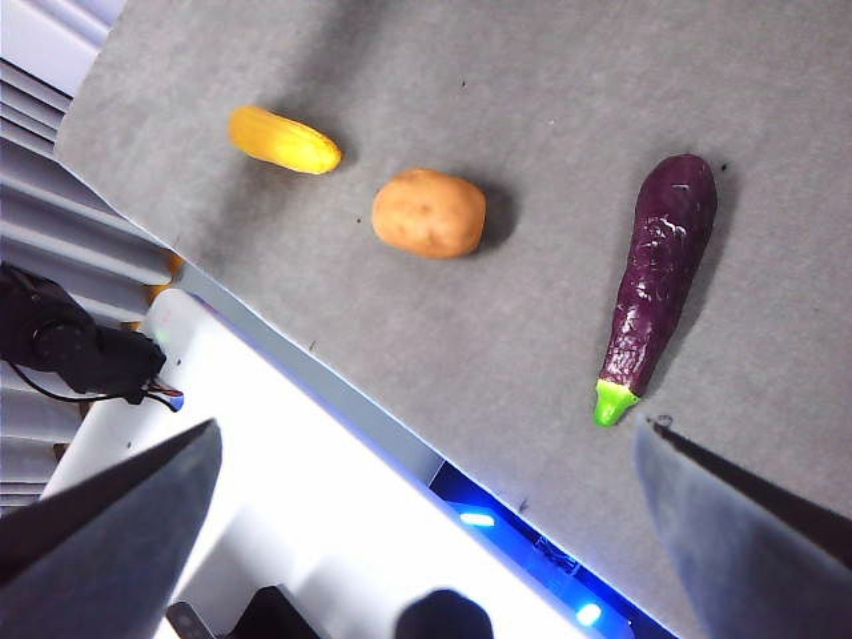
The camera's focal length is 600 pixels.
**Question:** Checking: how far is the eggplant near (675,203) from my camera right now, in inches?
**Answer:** 13.7 inches.

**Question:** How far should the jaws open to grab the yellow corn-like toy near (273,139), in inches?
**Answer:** 1.5 inches.

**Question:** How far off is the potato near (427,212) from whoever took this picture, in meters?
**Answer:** 0.410 meters.

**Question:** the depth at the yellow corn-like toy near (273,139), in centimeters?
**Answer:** 52.6 centimeters.

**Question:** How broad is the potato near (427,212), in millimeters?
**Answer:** 58 millimeters.

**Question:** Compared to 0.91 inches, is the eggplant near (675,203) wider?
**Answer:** Yep.

